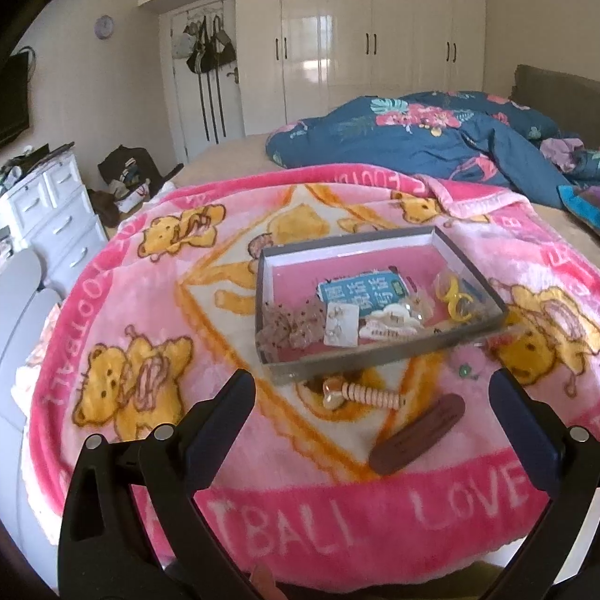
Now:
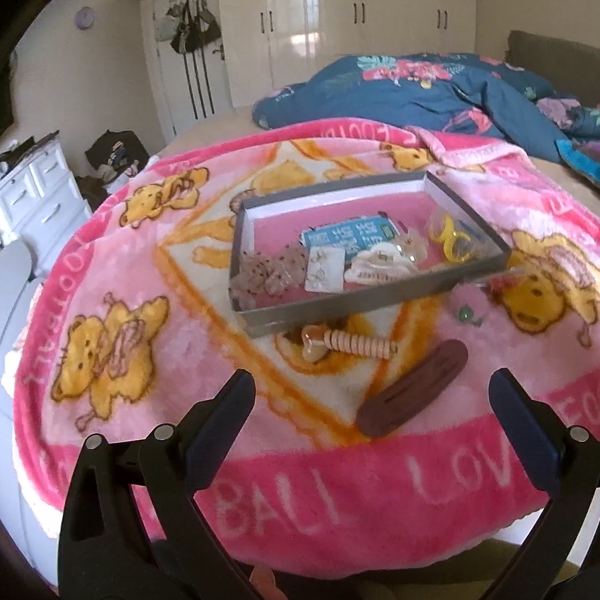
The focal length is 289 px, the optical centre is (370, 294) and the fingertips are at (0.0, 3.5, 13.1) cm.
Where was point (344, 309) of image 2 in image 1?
[359, 364]
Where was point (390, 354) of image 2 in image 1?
[399, 406]
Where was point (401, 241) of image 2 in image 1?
[410, 301]
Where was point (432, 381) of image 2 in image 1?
[434, 428]
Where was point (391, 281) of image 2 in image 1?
[400, 340]
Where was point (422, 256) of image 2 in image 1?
[428, 314]
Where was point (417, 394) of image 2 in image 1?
[420, 439]
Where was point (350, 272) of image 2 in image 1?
[365, 329]
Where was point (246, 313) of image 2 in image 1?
[273, 366]
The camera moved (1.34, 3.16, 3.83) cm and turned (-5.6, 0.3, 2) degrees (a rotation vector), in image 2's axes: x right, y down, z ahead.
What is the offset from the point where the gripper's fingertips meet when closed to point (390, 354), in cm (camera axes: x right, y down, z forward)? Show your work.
In image 1: (399, 406)
Lens distortion: too large to triangulate
Depth ≈ 24.5 cm
Right of the camera ≈ 1.7 cm
Down from the camera ≈ 5.3 cm
From the fingertips = (right, down, depth) - fingertips = (1.7, 5.3, 24.5) - (0.0, 3.5, 13.1) = (1.7, 1.8, 11.4) cm
Is that point where the fingertips would close? no
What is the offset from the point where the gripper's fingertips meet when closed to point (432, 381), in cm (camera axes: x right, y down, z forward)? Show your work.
In image 1: (434, 428)
Lens distortion: too large to triangulate
Depth ≈ 22.6 cm
Right of the camera ≈ 5.1 cm
Down from the camera ≈ 7.2 cm
From the fingertips = (right, down, depth) - fingertips = (5.1, 7.2, 22.6) - (0.0, 3.5, 13.1) = (5.1, 3.7, 9.5) cm
Is that point where the fingertips would close? no
